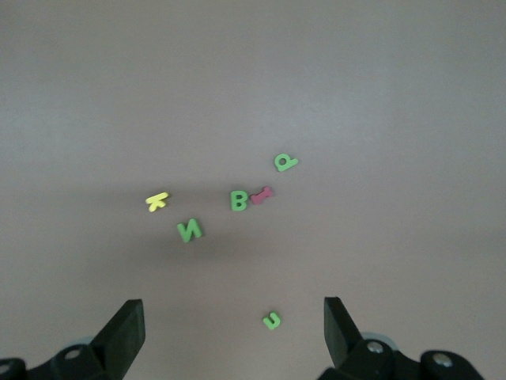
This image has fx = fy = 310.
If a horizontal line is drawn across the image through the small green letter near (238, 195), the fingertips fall below it.
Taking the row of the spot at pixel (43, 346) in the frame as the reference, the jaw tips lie above it.
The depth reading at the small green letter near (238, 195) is 473 mm.
